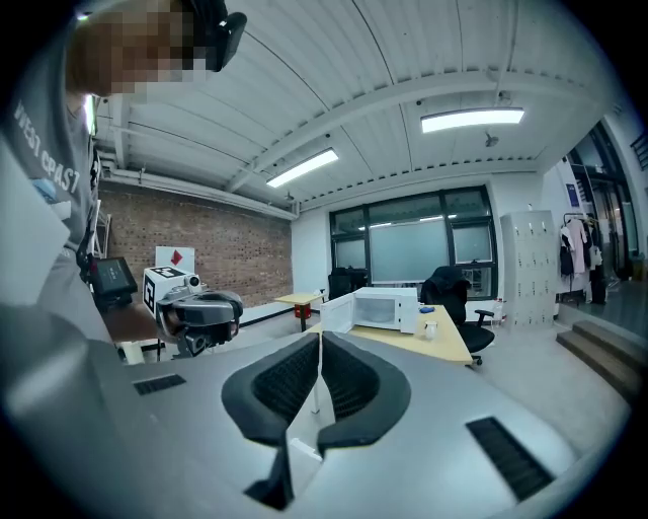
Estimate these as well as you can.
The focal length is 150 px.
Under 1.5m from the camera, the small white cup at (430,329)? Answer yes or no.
Yes
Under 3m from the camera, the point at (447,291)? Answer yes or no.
Yes
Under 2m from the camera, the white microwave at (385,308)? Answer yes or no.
Yes
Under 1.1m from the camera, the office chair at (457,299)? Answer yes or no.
No
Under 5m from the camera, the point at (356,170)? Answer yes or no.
Yes
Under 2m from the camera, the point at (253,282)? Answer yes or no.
No
